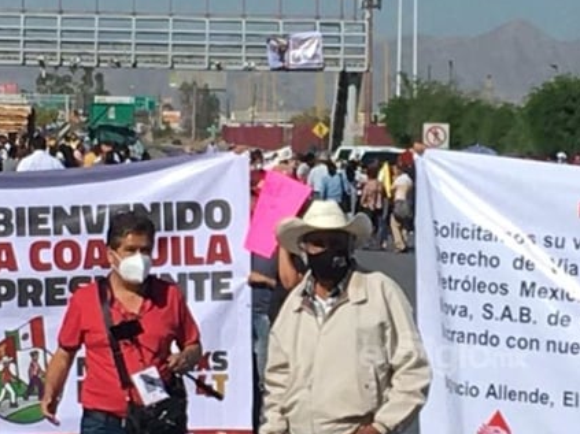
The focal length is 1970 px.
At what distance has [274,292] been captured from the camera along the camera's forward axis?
11.4 metres

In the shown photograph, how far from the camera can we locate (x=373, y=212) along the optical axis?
37793mm

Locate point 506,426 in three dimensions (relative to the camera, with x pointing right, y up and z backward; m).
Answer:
(1.03, -1.00, -9.29)

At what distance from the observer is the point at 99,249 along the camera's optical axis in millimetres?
13007

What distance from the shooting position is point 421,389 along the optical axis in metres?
6.74

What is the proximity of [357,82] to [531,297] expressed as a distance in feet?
155

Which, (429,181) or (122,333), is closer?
(122,333)

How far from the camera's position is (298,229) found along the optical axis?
22.4 feet

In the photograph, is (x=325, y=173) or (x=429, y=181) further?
(x=325, y=173)

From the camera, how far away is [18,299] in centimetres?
1313

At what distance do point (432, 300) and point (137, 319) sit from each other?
2.15 m

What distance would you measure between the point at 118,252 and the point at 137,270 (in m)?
0.14

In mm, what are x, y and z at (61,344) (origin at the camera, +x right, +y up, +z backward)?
(-920, -513, -7926)

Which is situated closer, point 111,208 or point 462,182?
point 462,182

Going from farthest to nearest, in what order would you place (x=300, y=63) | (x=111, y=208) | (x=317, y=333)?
(x=300, y=63)
(x=111, y=208)
(x=317, y=333)

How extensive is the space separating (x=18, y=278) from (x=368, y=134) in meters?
64.2

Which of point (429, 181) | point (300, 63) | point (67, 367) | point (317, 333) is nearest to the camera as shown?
point (317, 333)

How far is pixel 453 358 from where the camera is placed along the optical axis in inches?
371

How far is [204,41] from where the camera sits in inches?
2052

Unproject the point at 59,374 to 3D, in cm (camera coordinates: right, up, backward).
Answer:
(-93, -64, -794)

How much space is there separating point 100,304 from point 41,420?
5.43 metres

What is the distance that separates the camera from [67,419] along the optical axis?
1295 centimetres

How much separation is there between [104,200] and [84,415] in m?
5.19
